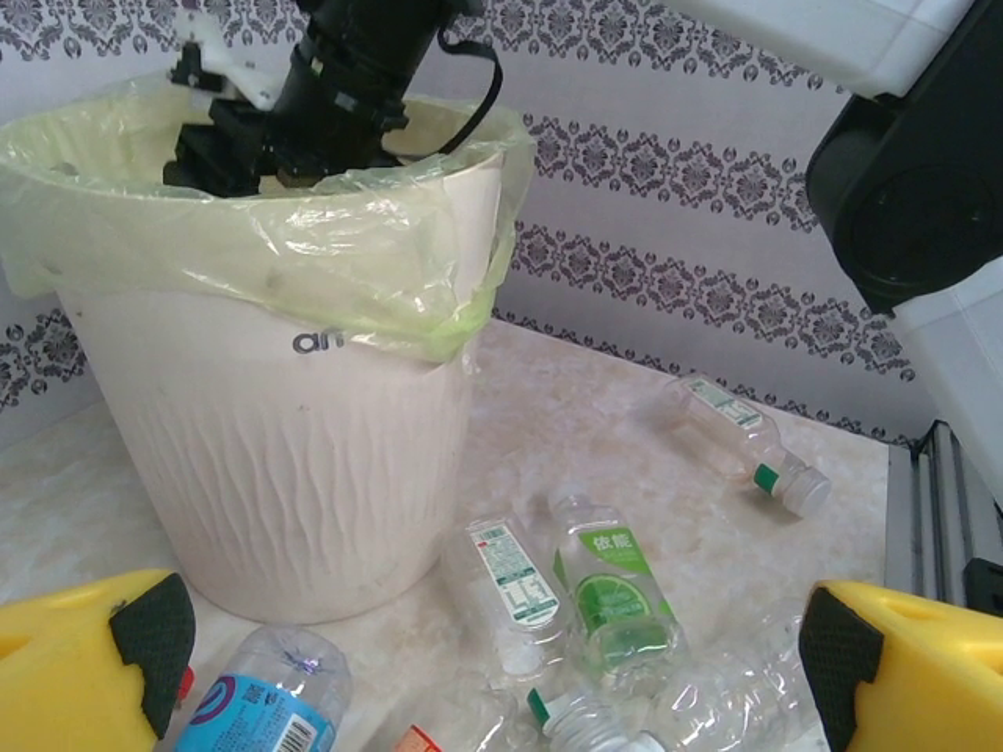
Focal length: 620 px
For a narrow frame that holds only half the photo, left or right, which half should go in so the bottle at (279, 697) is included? left
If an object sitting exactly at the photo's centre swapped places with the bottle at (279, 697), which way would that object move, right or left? left
